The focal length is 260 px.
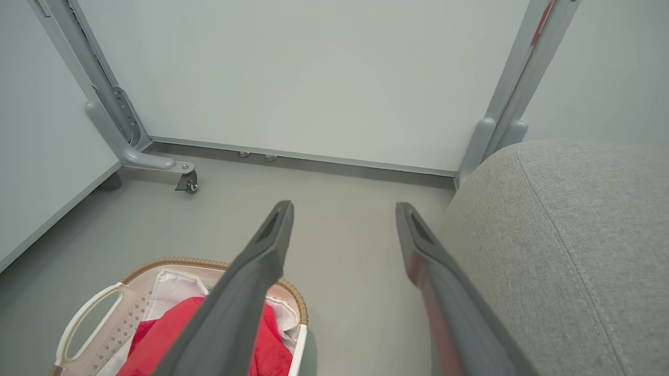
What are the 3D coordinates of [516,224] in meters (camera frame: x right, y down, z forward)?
(0.192, 0.040, 0.265)

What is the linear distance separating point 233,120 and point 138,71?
0.270 meters

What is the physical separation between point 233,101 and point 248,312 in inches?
27.03

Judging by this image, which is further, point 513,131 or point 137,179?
point 137,179

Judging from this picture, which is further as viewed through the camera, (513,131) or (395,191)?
(395,191)

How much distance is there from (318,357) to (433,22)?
0.640 m

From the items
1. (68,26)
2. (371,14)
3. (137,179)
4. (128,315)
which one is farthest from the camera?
(137,179)

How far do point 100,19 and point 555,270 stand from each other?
3.112ft

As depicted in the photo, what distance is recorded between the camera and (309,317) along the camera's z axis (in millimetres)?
485

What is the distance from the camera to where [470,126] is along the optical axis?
59.2cm

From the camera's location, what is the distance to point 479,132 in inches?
23.05

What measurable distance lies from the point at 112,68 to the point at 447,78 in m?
0.842

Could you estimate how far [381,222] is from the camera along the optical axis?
654 millimetres

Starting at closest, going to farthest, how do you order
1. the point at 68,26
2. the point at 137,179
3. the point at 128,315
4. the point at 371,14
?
the point at 128,315
the point at 371,14
the point at 68,26
the point at 137,179

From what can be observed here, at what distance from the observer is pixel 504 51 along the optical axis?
483 mm

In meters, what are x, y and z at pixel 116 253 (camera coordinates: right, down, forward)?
(-0.508, 0.156, 0.589)

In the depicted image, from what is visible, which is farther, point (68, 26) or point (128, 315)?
point (68, 26)

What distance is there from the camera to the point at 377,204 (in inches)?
27.46

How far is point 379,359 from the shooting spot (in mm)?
434

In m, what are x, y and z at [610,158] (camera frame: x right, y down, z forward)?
(0.309, -0.031, 0.272)

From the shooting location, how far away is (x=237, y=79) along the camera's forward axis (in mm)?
622

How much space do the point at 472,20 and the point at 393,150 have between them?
0.315m

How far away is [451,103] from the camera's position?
56.6 centimetres
